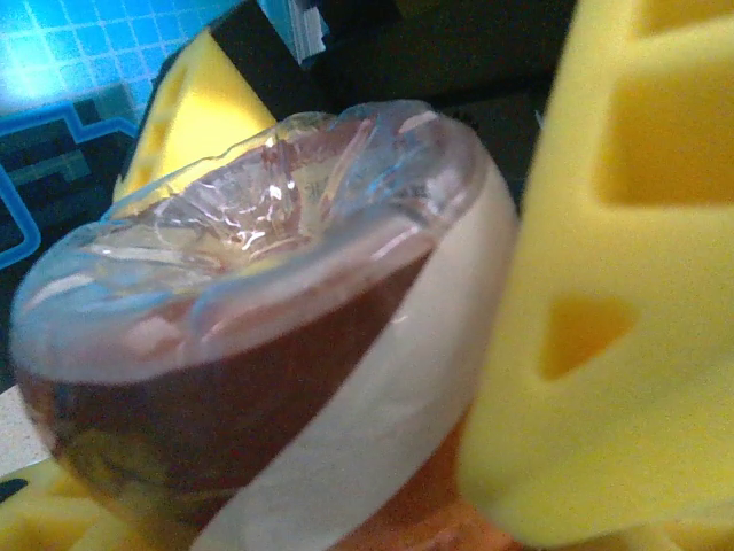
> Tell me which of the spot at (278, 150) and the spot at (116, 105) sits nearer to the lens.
spot at (278, 150)
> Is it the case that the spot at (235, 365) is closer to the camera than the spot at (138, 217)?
Yes
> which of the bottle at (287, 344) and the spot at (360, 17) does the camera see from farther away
spot at (360, 17)
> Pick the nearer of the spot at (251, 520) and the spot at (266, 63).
spot at (251, 520)
